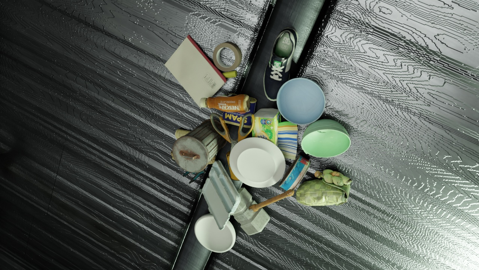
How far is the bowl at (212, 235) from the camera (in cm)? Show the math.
Opposite edges: (194, 232), (235, 232)
Physical span ~ 16.9 cm
Span in the image = 235 - 194 = 41 px
Focal length ~ 340 px
Distance = focal length * physical span / span in the image = 340 * 16.9 / 41 = 140.1 cm
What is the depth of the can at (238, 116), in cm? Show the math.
Opposite edges: (225, 95), (257, 101)
Physical span ~ 11.1 cm
Span in the image = sqrt((257 - 225)**2 + (101 - 95)**2) = 33 px
Distance = focal length * physical span / span in the image = 340 * 11.1 / 33 = 114.4 cm
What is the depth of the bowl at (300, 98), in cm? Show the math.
Opposite edges: (276, 101), (325, 101)
Physical span ~ 15.5 cm
Span in the image = 325 - 276 = 49 px
Distance = focal length * physical span / span in the image = 340 * 15.5 / 49 = 107.6 cm
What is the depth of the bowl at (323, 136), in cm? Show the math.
Opposite edges: (301, 140), (350, 140)
Physical span ~ 15.7 cm
Span in the image = 350 - 301 = 49 px
Distance = focal length * physical span / span in the image = 340 * 15.7 / 49 = 108.9 cm
